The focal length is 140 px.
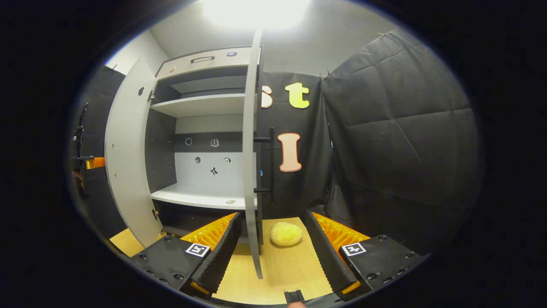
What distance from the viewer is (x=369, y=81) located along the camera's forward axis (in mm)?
498

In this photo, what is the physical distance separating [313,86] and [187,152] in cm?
118.5

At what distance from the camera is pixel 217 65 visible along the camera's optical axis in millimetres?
410

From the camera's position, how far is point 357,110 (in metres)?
0.640

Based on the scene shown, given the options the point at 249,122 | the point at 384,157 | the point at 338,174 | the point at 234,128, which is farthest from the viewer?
the point at 338,174

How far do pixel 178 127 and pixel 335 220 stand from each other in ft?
4.241

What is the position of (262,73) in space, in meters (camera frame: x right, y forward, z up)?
(-0.045, 0.436, 0.364)

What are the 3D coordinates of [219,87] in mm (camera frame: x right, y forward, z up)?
(-297, 620, 431)

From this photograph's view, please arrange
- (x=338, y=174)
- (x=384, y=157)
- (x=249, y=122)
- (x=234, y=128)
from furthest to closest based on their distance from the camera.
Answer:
(x=338, y=174) > (x=234, y=128) > (x=384, y=157) > (x=249, y=122)

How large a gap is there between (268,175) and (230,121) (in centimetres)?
51.8

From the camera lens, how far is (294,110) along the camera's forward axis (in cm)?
106.0

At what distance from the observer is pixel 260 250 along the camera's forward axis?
0.547 meters

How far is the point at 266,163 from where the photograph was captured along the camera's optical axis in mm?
1001

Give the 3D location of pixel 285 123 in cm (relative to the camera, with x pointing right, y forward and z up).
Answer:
(8.5, 104.8, 30.1)

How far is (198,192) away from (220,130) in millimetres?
379

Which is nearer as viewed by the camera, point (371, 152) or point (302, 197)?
point (371, 152)

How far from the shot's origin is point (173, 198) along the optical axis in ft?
1.409

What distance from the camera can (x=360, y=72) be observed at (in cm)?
55.7

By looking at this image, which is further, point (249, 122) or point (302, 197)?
point (302, 197)

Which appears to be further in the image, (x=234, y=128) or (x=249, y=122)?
(x=234, y=128)

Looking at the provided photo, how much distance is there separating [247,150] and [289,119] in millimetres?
937

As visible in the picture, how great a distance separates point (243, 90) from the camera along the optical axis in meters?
0.662

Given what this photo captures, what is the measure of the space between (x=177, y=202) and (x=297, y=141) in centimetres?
91.6
